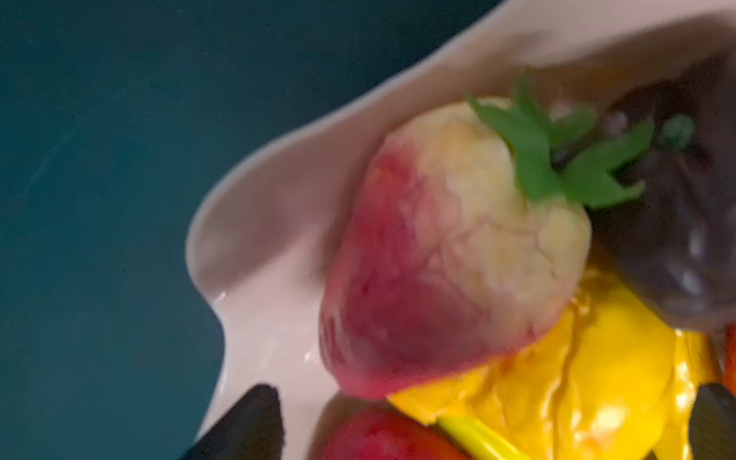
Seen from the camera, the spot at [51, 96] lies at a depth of 185 mm.
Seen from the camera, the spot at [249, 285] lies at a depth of 139 mm.
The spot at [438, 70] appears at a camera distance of 110 mm.
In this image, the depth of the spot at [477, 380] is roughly 134 mm.
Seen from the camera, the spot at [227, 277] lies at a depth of 134 mm.
